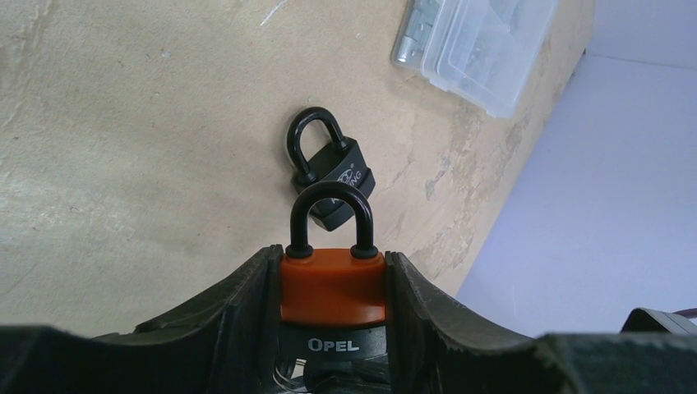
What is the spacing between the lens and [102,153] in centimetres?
15.6

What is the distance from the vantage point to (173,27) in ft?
0.52

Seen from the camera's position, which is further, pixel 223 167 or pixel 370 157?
pixel 370 157

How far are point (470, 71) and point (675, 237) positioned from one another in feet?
1.90

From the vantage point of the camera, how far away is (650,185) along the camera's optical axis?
0.64m

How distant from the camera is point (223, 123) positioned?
0.635 ft

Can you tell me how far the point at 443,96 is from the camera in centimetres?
36.0

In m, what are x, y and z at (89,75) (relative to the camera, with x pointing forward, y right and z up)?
(0.141, -0.107, 0.050)

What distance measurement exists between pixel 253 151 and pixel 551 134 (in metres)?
0.73

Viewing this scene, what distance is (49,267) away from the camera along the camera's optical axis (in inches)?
6.24

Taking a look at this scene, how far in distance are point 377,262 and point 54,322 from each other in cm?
16.2

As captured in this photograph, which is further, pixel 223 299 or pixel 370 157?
pixel 370 157

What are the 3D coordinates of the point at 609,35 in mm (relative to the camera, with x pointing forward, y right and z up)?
(683, 500, 322)

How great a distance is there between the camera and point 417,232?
447mm

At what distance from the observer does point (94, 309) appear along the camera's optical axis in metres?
0.18

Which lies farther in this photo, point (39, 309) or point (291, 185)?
point (291, 185)

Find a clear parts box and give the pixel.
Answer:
(485,49)

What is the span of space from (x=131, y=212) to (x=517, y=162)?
649 mm

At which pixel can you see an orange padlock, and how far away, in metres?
(333, 289), 0.134 metres
